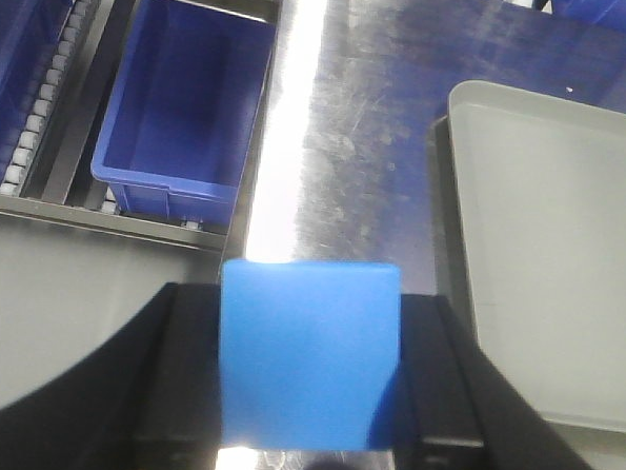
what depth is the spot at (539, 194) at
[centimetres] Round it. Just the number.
37

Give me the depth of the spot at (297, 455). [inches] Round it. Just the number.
10

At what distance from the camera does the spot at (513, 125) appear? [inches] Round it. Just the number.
15

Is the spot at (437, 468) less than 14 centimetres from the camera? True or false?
true

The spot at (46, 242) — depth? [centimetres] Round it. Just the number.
110

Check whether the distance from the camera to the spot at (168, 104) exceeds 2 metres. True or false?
false

